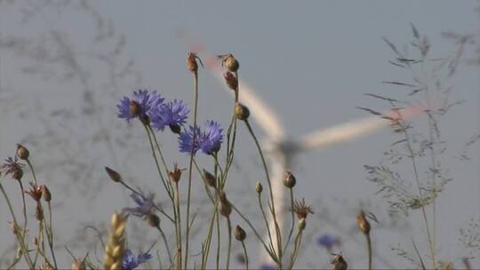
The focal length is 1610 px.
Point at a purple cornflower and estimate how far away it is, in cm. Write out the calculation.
Position in the image: (140, 101)
Edges: (117, 114), (160, 95)
Span in pixels = √((160 - 117)² + (114 - 95)²) = 47 px
True span ≈ 3.8 cm
Depth = focal length × true span / span in pixels = 1610 × 3.8 / 47 = 130.2 cm
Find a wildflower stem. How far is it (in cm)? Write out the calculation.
Position in the image: (271, 193)
Edges: (246, 120), (280, 267)
Span in pixels = √((280 - 246)² + (267 - 120)²) = 151 px
True span ≈ 11.8 cm
Depth = focal length × true span / span in pixels = 1610 × 11.8 / 151 = 125.8 cm
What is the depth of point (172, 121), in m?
1.32
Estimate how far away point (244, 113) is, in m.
1.26
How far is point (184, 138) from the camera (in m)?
1.33
